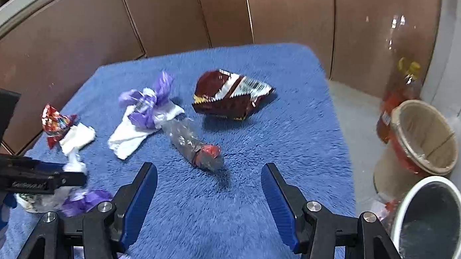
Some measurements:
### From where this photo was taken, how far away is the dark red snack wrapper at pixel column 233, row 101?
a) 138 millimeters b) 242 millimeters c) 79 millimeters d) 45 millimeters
b

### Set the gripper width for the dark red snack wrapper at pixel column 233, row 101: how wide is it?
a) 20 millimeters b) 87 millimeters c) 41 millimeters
b

